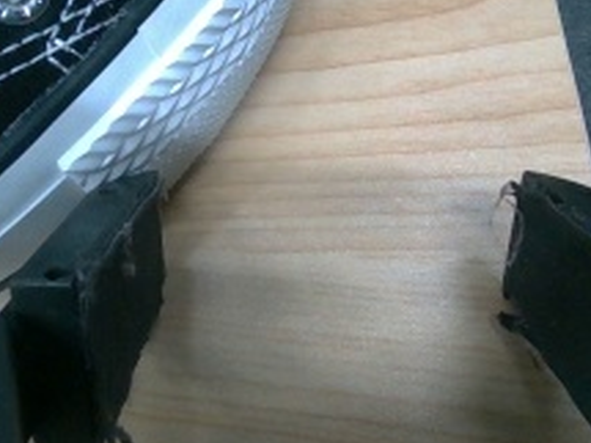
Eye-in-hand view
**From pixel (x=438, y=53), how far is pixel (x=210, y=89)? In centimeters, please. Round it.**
It's about 6 cm.

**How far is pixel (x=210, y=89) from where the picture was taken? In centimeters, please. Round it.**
I'd say 11 cm.

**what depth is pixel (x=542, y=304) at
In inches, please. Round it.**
Somewhere near 3 in.

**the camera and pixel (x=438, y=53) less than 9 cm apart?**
Nope.

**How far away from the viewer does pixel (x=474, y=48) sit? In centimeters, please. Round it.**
The depth is 14 cm.

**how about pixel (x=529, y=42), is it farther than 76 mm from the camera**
Yep.

